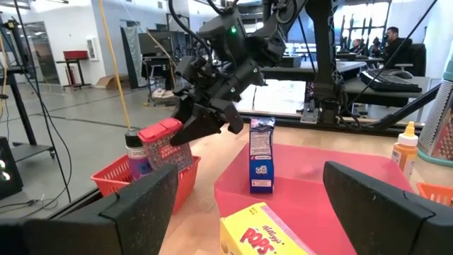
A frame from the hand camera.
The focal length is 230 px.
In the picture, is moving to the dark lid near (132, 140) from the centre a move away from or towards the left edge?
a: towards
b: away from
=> a
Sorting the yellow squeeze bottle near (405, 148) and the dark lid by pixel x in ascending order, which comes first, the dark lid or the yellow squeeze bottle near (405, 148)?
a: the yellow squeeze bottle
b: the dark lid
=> b
